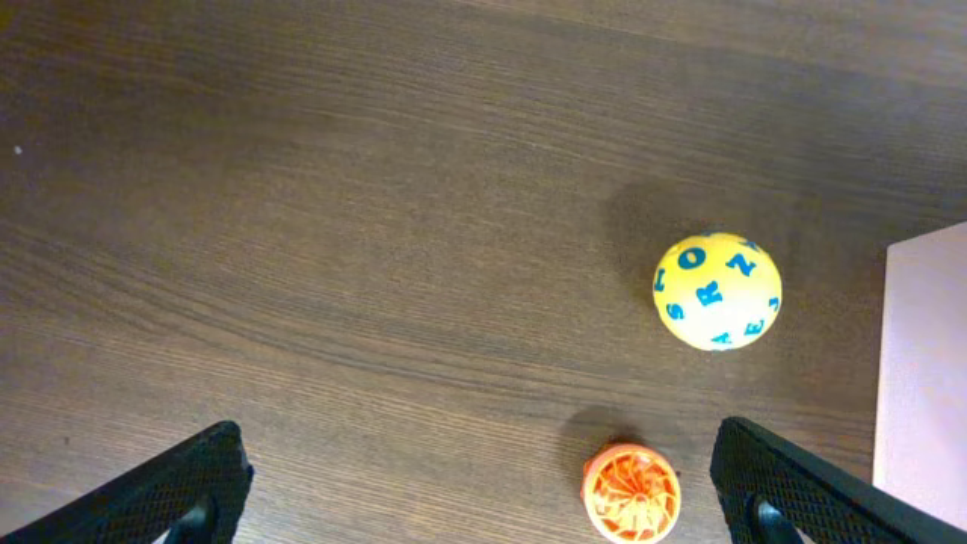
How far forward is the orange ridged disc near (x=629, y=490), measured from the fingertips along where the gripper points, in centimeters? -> Ignoring sideways offset, the orange ridged disc near (x=629, y=490) is ahead of the fingertips along the gripper's axis by 11.4 centimeters.
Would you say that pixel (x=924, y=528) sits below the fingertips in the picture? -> Yes.
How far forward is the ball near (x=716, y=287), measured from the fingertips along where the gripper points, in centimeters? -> Ignoring sideways offset, the ball near (x=716, y=287) is ahead of the fingertips along the gripper's axis by 15.0 centimeters.
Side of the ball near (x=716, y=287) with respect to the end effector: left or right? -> Horizontally, the ball near (x=716, y=287) is offset from the gripper to the right.
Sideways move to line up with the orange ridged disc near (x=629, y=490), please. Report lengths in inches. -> The side-to-side move that centers the gripper on the orange ridged disc near (x=629, y=490) is 3.1 inches right.
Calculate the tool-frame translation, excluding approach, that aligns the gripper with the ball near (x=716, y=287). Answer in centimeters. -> The sideways and vertical offset from the gripper's axis to the ball near (x=716, y=287) is 11.8 centimeters right and 4.4 centimeters down.
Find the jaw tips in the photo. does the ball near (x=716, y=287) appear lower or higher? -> The ball near (x=716, y=287) is higher in the photo.
